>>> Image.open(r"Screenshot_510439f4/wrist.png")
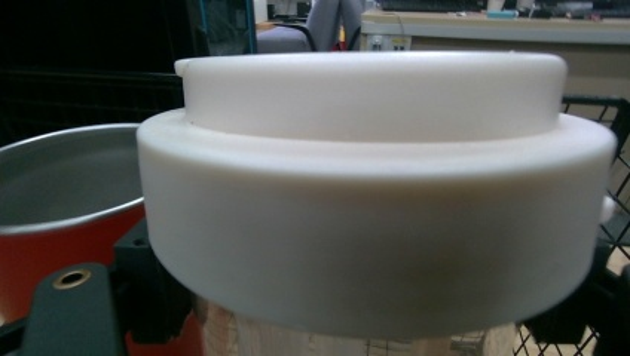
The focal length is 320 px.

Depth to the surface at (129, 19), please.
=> About 102.0 cm from the camera.
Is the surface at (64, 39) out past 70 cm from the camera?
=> Yes.
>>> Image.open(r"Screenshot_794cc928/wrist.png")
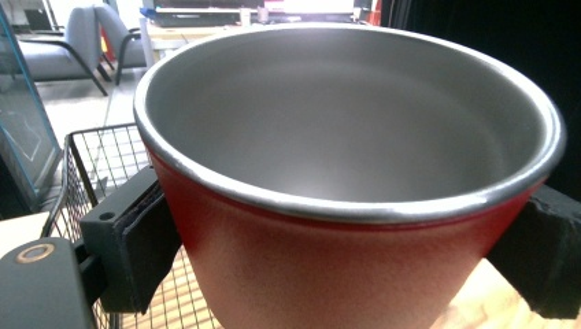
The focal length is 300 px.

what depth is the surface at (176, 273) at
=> 33.2 cm, roughly.
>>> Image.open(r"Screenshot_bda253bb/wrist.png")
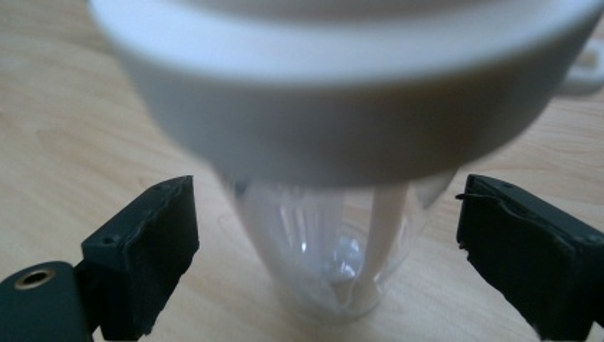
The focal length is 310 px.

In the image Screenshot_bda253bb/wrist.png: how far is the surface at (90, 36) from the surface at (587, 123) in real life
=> About 51.5 cm apart.
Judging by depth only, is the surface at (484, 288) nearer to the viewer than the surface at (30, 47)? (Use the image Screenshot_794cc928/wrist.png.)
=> Yes.
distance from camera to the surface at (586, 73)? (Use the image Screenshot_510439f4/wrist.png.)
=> The depth is 119.5 cm.
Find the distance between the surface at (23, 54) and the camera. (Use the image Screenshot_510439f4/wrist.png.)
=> Somewhere near 104.8 cm.
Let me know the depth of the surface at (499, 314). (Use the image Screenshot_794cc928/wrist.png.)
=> Roughly 30.1 cm from the viewpoint.
